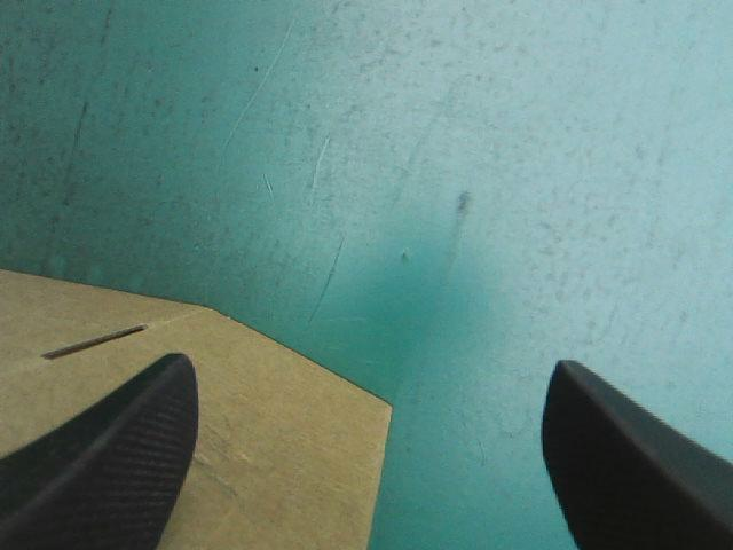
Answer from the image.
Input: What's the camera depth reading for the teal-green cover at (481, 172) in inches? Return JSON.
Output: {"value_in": 10.5}
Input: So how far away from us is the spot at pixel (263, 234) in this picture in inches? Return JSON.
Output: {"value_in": 10.9}
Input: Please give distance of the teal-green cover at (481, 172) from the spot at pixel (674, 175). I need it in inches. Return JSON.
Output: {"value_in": 3.4}
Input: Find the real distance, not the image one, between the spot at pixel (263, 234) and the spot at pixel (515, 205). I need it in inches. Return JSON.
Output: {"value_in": 4.8}
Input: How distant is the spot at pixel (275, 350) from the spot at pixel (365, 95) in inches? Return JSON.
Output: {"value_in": 5.0}
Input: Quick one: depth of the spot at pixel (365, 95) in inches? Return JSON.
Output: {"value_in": 10.7}
